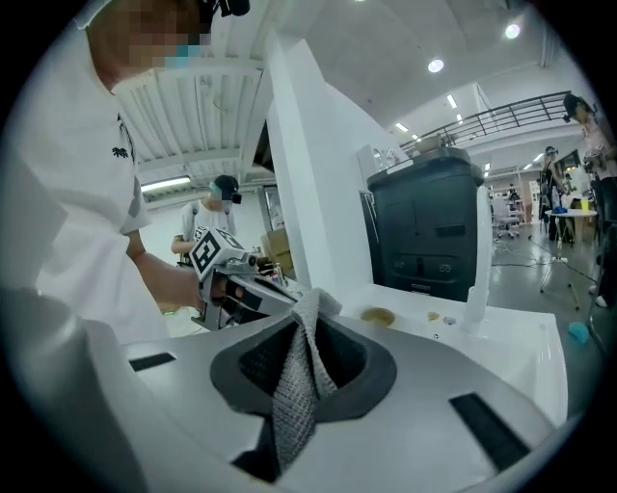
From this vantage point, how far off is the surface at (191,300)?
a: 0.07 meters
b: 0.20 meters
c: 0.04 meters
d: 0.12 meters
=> b
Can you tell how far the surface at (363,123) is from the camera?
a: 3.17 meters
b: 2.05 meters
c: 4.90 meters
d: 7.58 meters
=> b
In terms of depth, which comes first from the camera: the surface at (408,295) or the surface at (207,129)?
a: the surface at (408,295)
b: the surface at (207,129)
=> a
